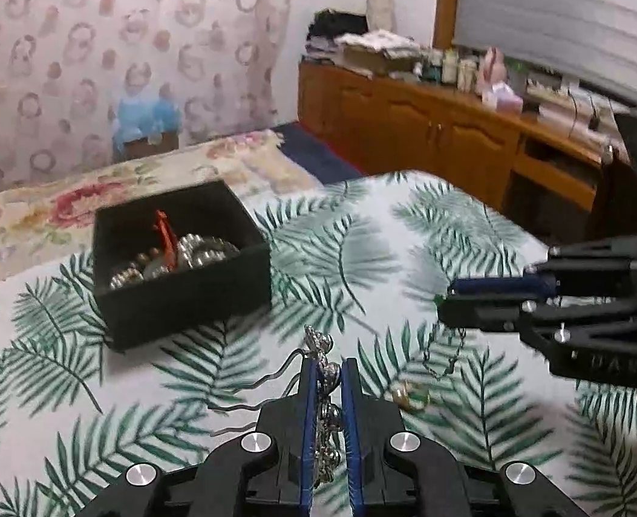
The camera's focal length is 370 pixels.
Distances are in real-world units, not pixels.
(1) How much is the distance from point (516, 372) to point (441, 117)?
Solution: 1.41 meters.
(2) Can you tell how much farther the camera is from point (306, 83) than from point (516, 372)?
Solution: 1.91 meters.
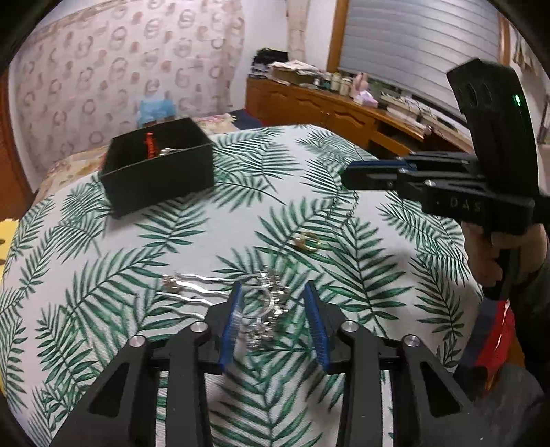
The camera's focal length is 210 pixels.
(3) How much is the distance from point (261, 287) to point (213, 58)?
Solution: 2.21 meters.
